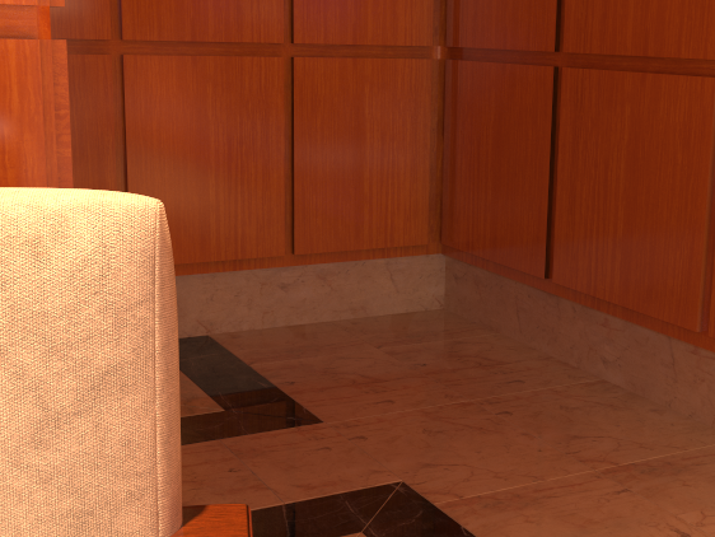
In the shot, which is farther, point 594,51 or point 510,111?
point 510,111

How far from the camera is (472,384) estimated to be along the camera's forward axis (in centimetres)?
375

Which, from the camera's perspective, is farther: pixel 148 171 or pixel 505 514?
pixel 148 171

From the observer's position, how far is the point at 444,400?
11.8 feet

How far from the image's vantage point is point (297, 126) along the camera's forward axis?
4301 mm

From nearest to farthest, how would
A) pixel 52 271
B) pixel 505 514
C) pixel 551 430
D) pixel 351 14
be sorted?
pixel 52 271
pixel 505 514
pixel 551 430
pixel 351 14

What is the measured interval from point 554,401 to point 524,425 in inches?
10.2

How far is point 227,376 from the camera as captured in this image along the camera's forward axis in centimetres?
384

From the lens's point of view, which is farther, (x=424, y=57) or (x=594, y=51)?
(x=424, y=57)

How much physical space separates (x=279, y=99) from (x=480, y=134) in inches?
30.4

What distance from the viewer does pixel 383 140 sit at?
14.7 feet

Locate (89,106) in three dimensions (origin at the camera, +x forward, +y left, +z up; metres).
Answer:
(3.96, 0.91, 0.56)

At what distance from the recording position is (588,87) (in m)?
3.68

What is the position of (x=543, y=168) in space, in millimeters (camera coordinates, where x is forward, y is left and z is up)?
(3950, -659, 353)

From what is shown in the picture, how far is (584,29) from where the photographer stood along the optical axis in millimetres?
3677

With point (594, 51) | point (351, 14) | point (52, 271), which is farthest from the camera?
point (351, 14)

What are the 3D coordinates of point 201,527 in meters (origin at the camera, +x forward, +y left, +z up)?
(1.34, 0.18, -0.30)

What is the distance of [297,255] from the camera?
4.43 meters

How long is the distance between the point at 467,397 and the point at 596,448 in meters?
0.56

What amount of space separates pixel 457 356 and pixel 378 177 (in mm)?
845

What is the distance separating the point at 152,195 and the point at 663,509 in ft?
7.21

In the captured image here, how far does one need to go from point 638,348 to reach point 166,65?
75.1 inches

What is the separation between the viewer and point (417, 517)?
272cm
